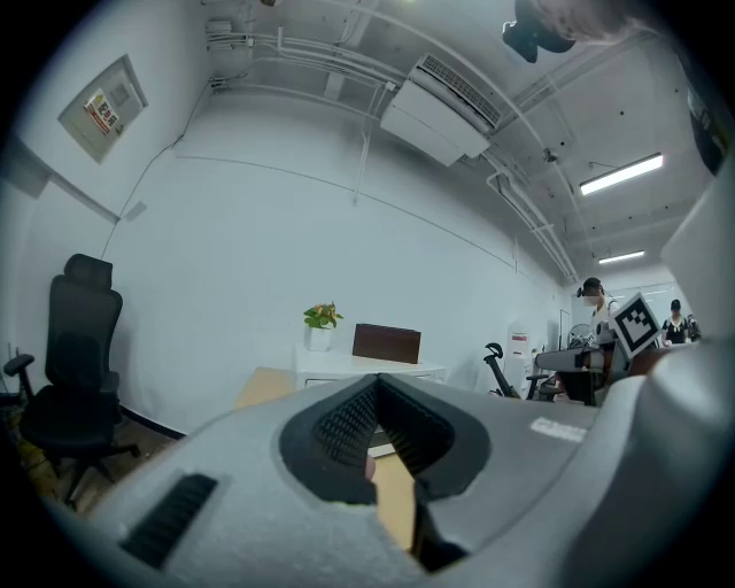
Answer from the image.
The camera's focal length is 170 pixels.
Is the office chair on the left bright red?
No, the office chair on the left is black.
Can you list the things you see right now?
I see a black office chair, a potted plant, a brown box-like object, a white cabinet, an air conditioning unit, ceiling lights, a black-and-white marker and some people.
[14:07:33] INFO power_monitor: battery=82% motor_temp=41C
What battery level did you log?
82%
Depth-wise, which is further back, the point at x=278, y=224 or the point at x=516, y=185?
the point at x=516, y=185
What's the distance from my viewpoint to the point near x=358, y=369 in feet?
approximately 1.3 feet
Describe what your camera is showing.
It's a wide fisheye view over my gripper of a white-walled room, with an office chair on the left, a plant on a white cabinet in the middle, and people working on the right.
